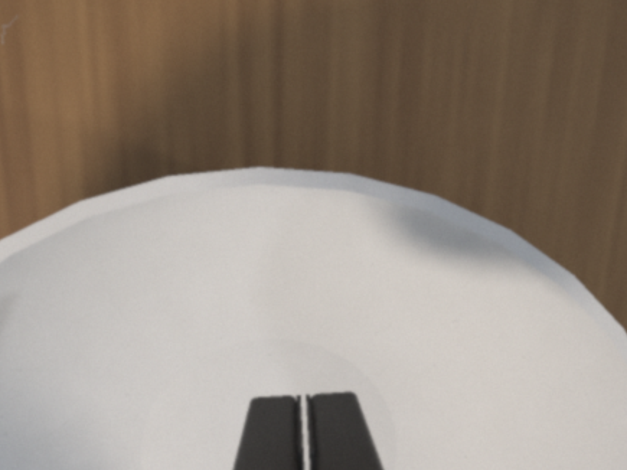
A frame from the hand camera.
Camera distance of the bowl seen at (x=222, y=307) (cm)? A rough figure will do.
18
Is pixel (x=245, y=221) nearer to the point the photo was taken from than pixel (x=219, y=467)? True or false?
true
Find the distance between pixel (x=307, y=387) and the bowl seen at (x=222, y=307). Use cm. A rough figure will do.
3
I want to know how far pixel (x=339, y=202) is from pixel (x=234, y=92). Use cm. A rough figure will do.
5
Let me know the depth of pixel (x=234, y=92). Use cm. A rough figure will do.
17
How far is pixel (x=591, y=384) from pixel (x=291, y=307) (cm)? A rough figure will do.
8
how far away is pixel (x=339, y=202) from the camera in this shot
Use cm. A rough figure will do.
14
